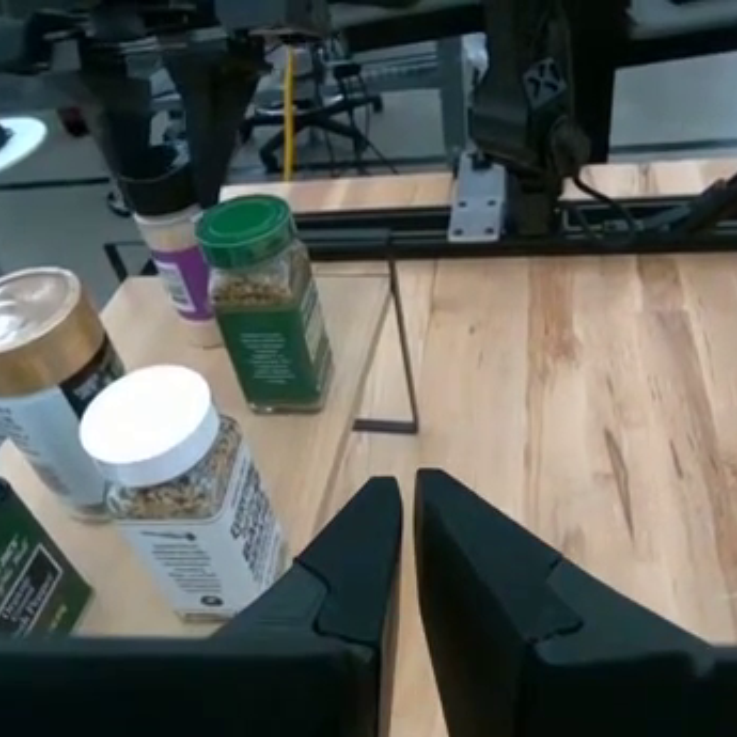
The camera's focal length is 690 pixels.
Would a 70 mm slot accommodate the green-lidded jar at <265, 300> widthwise? True or false? Answer: True
Would a 30 mm slot accommodate the green lid widthwise? True or false? Answer: False
The green-lidded jar at <265, 300>, length end to end? Answer: Approximately 110 mm
Which is nearer in depth, the white-lidded jar at <165, 447> or the green-lidded jar at <265, 300>? Answer: The white-lidded jar
Where along the depth axis is the green lid, counting from the camera? Answer: Approximately 306 mm
